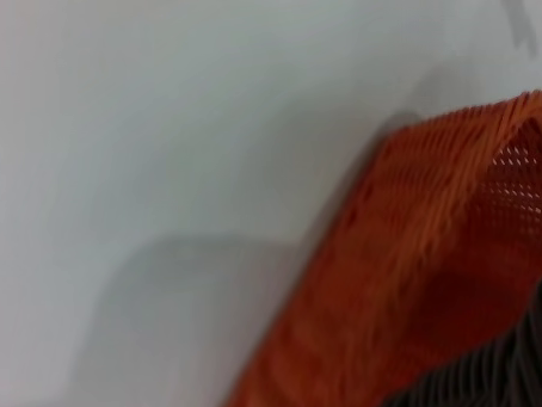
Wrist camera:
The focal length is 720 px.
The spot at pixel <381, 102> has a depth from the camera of 42 cm.
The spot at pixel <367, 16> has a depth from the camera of 38 cm.
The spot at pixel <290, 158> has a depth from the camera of 37 cm.
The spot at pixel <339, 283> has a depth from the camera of 38 cm.
